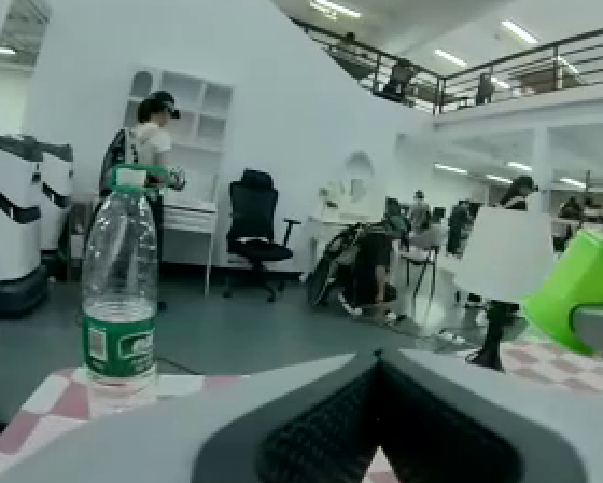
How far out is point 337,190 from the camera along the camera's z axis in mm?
3650

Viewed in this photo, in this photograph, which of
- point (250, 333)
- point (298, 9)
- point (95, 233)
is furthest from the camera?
point (298, 9)

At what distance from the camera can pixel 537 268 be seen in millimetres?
498

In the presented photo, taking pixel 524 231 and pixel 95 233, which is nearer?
pixel 95 233

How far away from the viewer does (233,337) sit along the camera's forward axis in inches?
91.09

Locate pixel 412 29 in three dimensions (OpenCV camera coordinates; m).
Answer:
(2.465, -5.031, 6.399)

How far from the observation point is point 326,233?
11.116 ft

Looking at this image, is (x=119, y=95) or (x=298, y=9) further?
(x=298, y=9)

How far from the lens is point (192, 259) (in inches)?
133.72

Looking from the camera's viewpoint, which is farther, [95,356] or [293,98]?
[293,98]

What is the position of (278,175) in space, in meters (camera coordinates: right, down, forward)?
(-0.248, -0.682, 3.420)

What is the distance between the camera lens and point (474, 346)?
2406 millimetres

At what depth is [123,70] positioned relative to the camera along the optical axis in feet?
8.980

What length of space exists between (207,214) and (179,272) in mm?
1032

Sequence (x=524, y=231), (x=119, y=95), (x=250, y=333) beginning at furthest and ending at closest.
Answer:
(x=119, y=95) → (x=250, y=333) → (x=524, y=231)

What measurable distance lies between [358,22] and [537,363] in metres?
9.007

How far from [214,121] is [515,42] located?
7.350m

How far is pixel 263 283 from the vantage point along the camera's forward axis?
3297mm

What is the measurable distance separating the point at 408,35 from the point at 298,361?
773.0 centimetres

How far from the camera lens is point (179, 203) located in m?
2.734

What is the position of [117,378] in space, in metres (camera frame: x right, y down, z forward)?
(-0.219, 0.162, 0.369)

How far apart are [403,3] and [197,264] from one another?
23.886 feet

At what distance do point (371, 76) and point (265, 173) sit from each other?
356.9 centimetres
